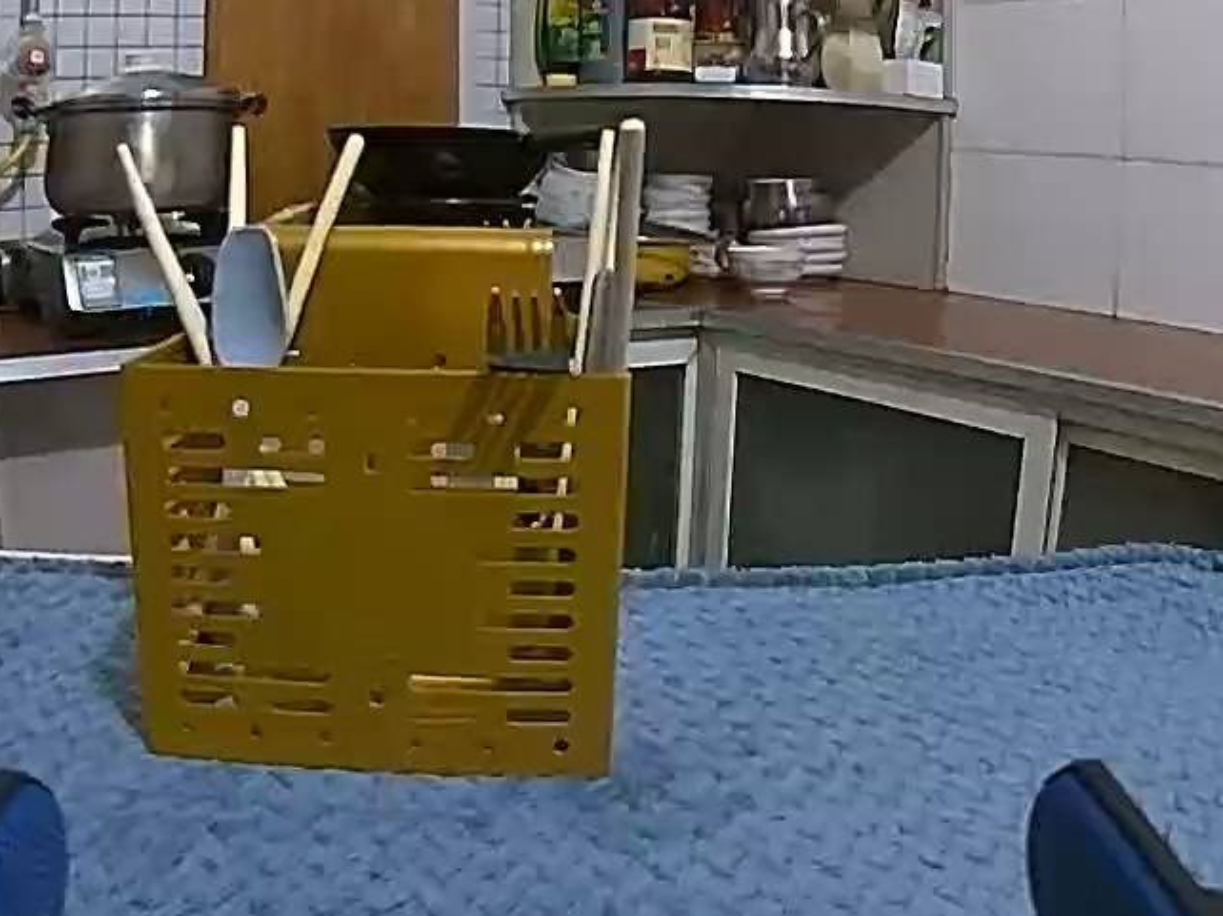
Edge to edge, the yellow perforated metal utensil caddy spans fifteen centimetres.
